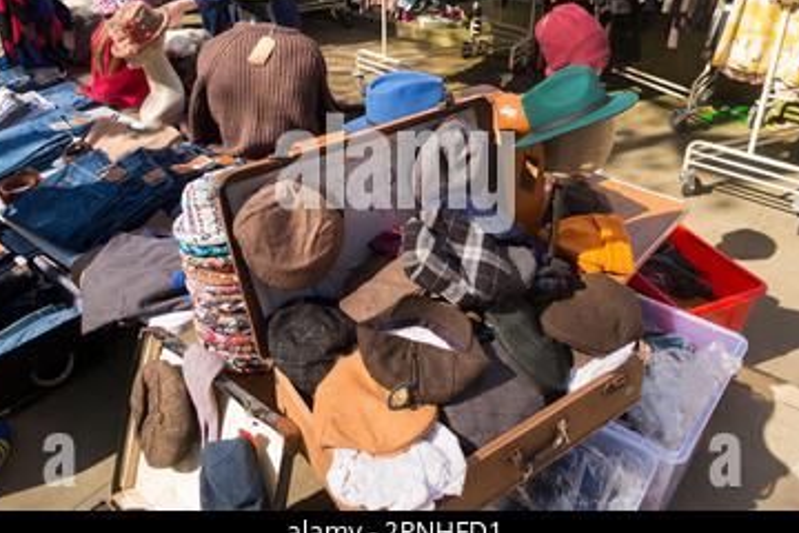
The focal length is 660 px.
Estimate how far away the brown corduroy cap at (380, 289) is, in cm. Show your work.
Edge pixels: (344, 313), (408, 276)
Physical size ≈ 21.6 cm
Size in pixels = √((408 − 344)² + (313 − 276)²) = 74 px
Depth = focal length × physical size ÷ size in pixels = 660 × 21.6 ÷ 74 = 192.6 cm
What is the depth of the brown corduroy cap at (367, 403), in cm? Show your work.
Edge pixels: (331, 368), (425, 435)
Physical size ≈ 27.9 cm
Size in pixels = √((425 − 331)² + (435 − 368)²) = 115 px
Depth = focal length × physical size ÷ size in pixels = 660 × 27.9 ÷ 115 = 160.1 cm
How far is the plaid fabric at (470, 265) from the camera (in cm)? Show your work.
Edge pixels: (403, 223), (511, 298)
Physical size ≈ 37.2 cm
Size in pixels = √((511 − 403)² + (298 − 223)²) = 131 px
Depth = focal length × physical size ÷ size in pixels = 660 × 37.2 ÷ 131 = 187.4 cm
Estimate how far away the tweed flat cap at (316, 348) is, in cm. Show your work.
Edge pixels: (277, 369), (339, 308)
Physical size ≈ 24.0 cm
Size in pixels = √((339 − 277)² + (369 − 308)²) = 87 px
Depth = focal length × physical size ÷ size in pixels = 660 × 24.0 ÷ 87 = 182.1 cm
